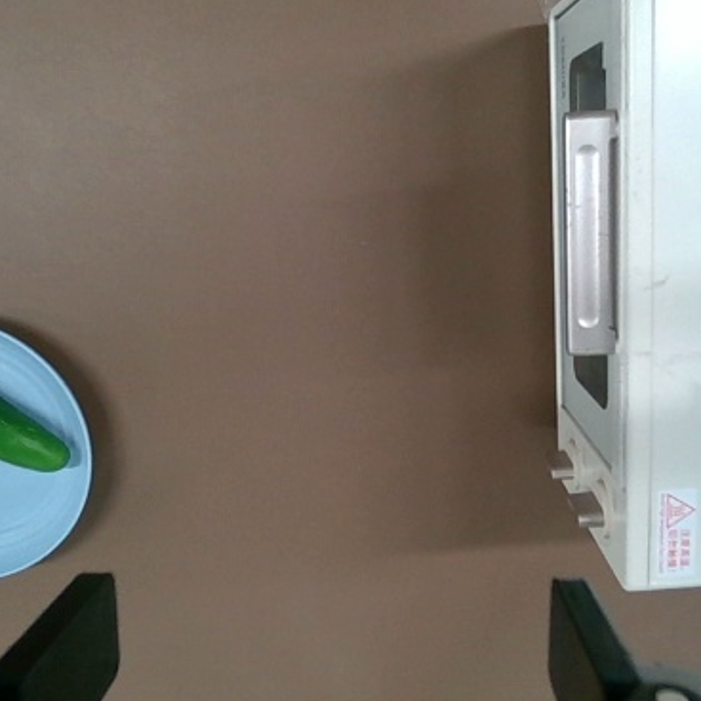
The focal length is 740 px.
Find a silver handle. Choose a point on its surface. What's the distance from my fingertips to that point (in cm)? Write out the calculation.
Where the fingertips would meet: at (347, 578), depth ≈ 15.5 cm
Silver handle: at (589, 134), depth ≈ 39.0 cm
Forward = object depth - fingertip depth = 39.0 - 15.5 = 23.5 cm
Right of the fingertips ≈ 11.4 cm
Down from the fingertips ≈ -15.6 cm
Distance = √(forward² + right² + down²) = √(23.5² + 11.4² + (-15.6)²) = 30.4 cm
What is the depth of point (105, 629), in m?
0.13
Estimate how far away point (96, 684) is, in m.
0.13
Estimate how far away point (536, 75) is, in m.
0.56
